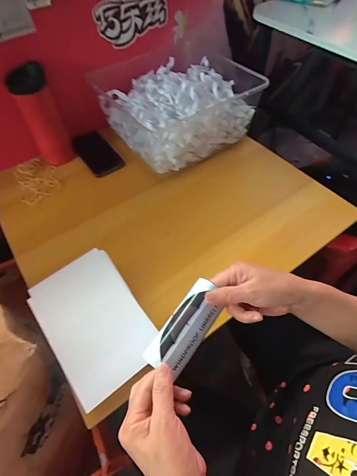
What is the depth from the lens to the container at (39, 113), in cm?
57.2
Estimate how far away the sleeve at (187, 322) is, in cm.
33.3
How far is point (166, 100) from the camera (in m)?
0.569
